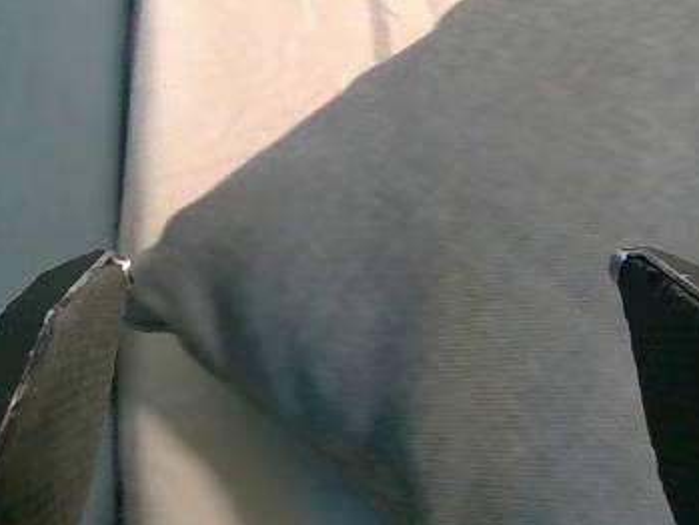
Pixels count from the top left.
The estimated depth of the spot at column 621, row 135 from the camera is 8.8 in.
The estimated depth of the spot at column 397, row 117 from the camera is 9.7 in.
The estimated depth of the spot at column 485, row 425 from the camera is 7.7 in.
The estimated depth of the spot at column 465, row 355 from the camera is 8.0 in.
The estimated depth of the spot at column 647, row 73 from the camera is 9.3 in.
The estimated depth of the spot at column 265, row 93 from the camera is 15.5 in.
